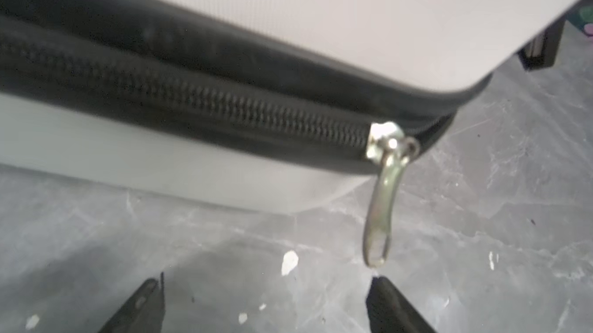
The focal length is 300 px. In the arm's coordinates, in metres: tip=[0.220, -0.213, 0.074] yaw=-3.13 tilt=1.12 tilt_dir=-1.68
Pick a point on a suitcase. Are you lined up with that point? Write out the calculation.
Suitcase: at (232, 32)
Going straight down, the gripper lands at: (235, 319)
Error right in the picture ≈ -0.024 m
Error up in the picture ≈ 0.042 m
Picture right, in the arm's axes = (cos(yaw), sin(yaw)) = (cos(-3.13), sin(-3.13)) = (-1.000, -0.012)
Picture up, in the arm's axes = (-sin(yaw), cos(yaw)) = (0.012, -1.000)
Move = error right × picture right + error up × picture up = -0.024 × (-1.000, -0.012) + 0.042 × (0.012, -1.000) = (0.025, -0.042) m
Goal = tip + move = (0.220, -0.213) + (0.025, -0.042) = (0.245, -0.255) m
Distance to move = √(0.025² + (-0.042)²) = 0.049 m
Lined up (within 0.02 m)? 0.049 ≥ 0.02, so no
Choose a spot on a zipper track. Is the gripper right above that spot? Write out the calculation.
Zipper track: at (106, 63)
Going straight down, the gripper lands at: (235, 319)
Error right in the picture ≈ -0.053 m
Error up in the picture ≈ 0.041 m
Picture right, in the arm's axes = (cos(yaw), sin(yaw)) = (cos(-3.13), sin(-3.13)) = (-1.000, -0.012)
Picture up, in the arm's axes = (-sin(yaw), cos(yaw)) = (0.012, -1.000)
Move = error right × picture right + error up × picture up = -0.053 × (-1.000, -0.012) + 0.041 × (0.012, -1.000) = (0.053, -0.040) m
Goal = tip + move = (0.220, -0.213) + (0.053, -0.040) = (0.273, -0.253) m
Distance to move = √(0.053² + (-0.040)²) = 0.066 m
Lined up (within 0.02 m)? 0.066 ≥ 0.02, so no
